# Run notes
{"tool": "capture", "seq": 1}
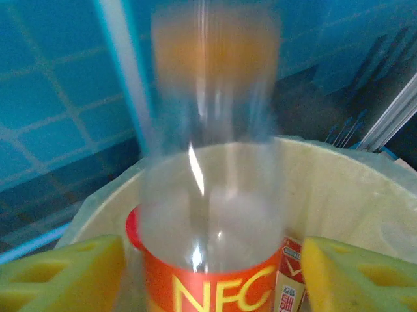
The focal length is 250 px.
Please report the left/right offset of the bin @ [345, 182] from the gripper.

right 10.7 centimeters

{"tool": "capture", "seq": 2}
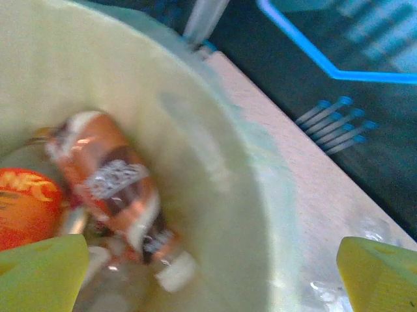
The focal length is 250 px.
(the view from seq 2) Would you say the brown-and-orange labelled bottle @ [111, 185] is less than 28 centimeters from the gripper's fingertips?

yep

